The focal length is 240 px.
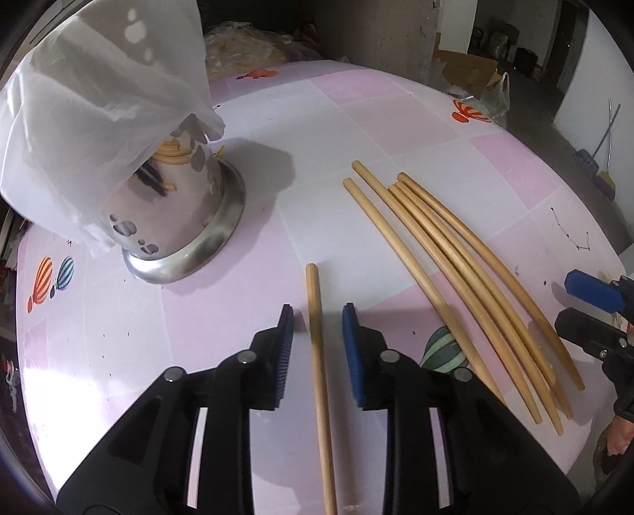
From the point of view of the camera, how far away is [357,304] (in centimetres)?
13.3

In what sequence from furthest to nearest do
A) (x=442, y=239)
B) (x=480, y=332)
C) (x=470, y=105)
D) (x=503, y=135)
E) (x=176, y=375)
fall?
(x=470, y=105) > (x=503, y=135) > (x=442, y=239) > (x=480, y=332) > (x=176, y=375)

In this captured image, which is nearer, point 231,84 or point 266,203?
point 266,203

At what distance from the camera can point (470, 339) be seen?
0.117 meters

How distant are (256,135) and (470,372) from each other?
237 mm

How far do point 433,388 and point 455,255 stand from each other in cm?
9.5

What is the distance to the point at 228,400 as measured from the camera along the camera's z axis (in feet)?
0.185

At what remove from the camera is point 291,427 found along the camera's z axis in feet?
0.339

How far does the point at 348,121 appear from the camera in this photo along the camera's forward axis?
210 mm

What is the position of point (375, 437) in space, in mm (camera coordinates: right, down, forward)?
(30, 97, 98)

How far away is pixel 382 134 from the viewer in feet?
0.653

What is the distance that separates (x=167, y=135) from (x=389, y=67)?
1.321 ft

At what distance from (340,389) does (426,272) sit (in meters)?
0.085

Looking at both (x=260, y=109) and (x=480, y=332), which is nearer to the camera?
(x=480, y=332)

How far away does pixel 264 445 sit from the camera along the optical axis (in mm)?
98

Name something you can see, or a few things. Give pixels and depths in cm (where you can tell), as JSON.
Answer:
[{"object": "steel utensil holder", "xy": [178, 214], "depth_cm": 12.4}, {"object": "white plastic bag", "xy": [103, 99]}]

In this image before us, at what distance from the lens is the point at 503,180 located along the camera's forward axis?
0.566 ft

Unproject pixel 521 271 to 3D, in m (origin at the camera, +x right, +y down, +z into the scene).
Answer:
(0.150, 0.014, 0.133)
